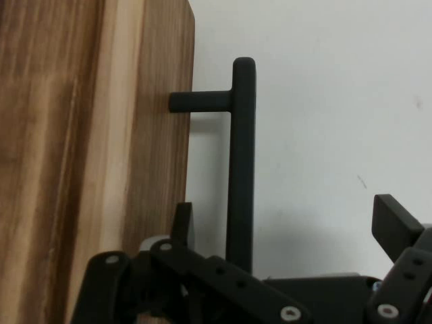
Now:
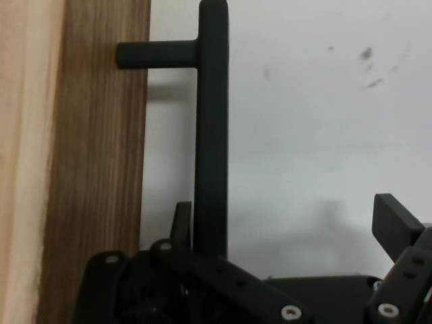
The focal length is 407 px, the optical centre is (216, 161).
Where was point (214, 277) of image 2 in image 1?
on the gripper
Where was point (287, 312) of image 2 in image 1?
on the gripper
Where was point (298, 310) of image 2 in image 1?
on the gripper
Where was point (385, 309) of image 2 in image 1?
on the gripper
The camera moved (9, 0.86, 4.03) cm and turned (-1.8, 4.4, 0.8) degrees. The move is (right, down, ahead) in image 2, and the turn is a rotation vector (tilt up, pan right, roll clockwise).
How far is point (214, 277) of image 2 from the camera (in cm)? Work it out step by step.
In image 1: it moves with the camera, so can't triangulate
Depth by eye ≈ 10.9 cm
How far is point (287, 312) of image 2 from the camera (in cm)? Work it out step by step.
In image 1: it moves with the camera, so can't triangulate
Depth by eye ≈ 9.4 cm
